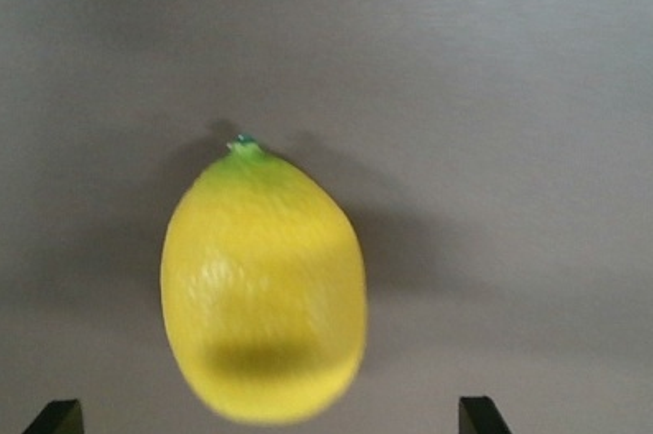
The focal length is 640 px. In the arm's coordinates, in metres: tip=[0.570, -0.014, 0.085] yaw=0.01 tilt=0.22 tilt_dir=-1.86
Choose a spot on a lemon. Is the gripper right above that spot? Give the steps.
Lemon: at (262, 258)
Going straight down, the gripper lands at: (286, 330)
Offset right in the image ≈ -0.008 m
Offset up in the image ≈ 0.021 m
Image right, in the arm's axes = (cos(yaw), sin(yaw)) = (cos(0.01), sin(0.01)) = (1.000, 0.010)
Image up, in the arm's axes = (-sin(yaw), cos(yaw)) = (-0.010, 1.000)
Move = offset right × image right + offset up × image up = -0.008 × (1.000, 0.010) + 0.021 × (-0.010, 1.000) = (-0.008, 0.021) m
New position = tip + move = (0.570, -0.014) + (-0.008, 0.021) = (0.562, 0.007) m
Distance to move = √((-0.008)² + 0.021²) = 0.022 m
Lined up (within 0.02 m)? 0.022 ≥ 0.02, so no
